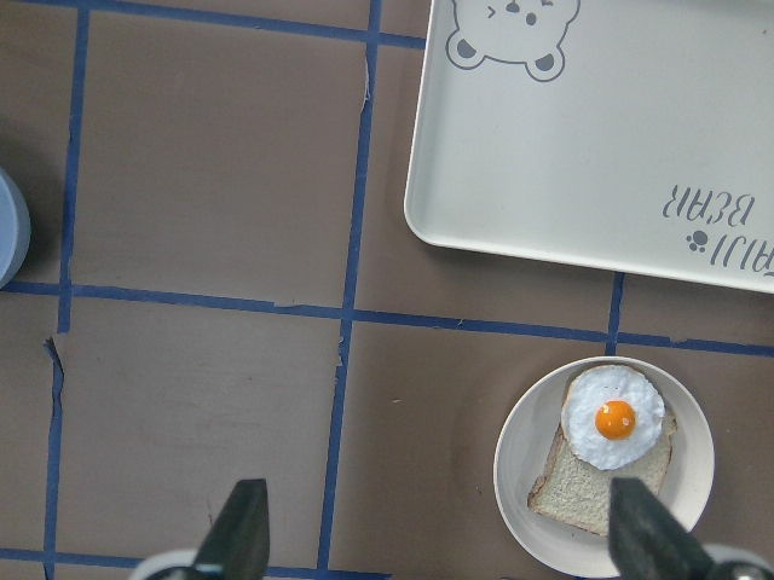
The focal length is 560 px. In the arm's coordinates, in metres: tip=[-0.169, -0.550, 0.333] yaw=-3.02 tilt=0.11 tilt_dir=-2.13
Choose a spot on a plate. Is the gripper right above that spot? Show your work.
Plate: pixel (576, 552)
Where the gripper would land: (380, 348)
Error right in the picture ≈ 0.175 m
Error up in the picture ≈ -0.191 m
Picture right, in the arm's axes = (cos(yaw), sin(yaw)) = (cos(-3.02), sin(-3.02)) = (-0.993, -0.121)
Picture up, in the arm's axes = (-sin(yaw), cos(yaw)) = (0.121, -0.993)
Move = error right × picture right + error up × picture up = 0.175 × (-0.993, -0.121) + (-0.191) × (0.121, -0.993) = (-0.197, 0.168) m
Goal = tip + move = (-0.169, -0.550) + (-0.197, 0.168) = (-0.366, -0.382) m
Distance to move = √((-0.197)² + 0.168²) = 0.259 m
Lined up (within 0.02 m)? 0.259 ≥ 0.02, so no
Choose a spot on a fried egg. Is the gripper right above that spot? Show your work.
Fried egg: pixel (613, 407)
Where the gripper would land: (380, 348)
Error right in the picture ≈ 0.198 m
Error up in the picture ≈ -0.052 m
Picture right, in the arm's axes = (cos(yaw), sin(yaw)) = (cos(-3.02), sin(-3.02)) = (-0.993, -0.121)
Picture up, in the arm's axes = (-sin(yaw), cos(yaw)) = (0.121, -0.993)
Move = error right × picture right + error up × picture up = 0.198 × (-0.993, -0.121) + (-0.052) × (0.121, -0.993) = (-0.203, 0.028) m
Goal = tip + move = (-0.169, -0.550) + (-0.203, 0.028) = (-0.372, -0.522) m
Distance to move = √((-0.203)² + 0.028²) = 0.205 m
Lined up (within 0.02 m)? 0.205 ≥ 0.02, so no
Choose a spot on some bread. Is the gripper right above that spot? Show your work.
Bread: pixel (571, 494)
Where the gripper would land: (380, 348)
Error right in the picture ≈ 0.167 m
Error up in the picture ≈ -0.133 m
Picture right, in the arm's axes = (cos(yaw), sin(yaw)) = (cos(-3.02), sin(-3.02)) = (-0.993, -0.121)
Picture up, in the arm's axes = (-sin(yaw), cos(yaw)) = (0.121, -0.993)
Move = error right × picture right + error up × picture up = 0.167 × (-0.993, -0.121) + (-0.133) × (0.121, -0.993) = (-0.182, 0.112) m
Goal = tip + move = (-0.169, -0.550) + (-0.182, 0.112) = (-0.351, -0.438) m
Distance to move = √((-0.182)² + 0.112²) = 0.214 m
Lined up (within 0.02 m)? 0.214 ≥ 0.02, so no
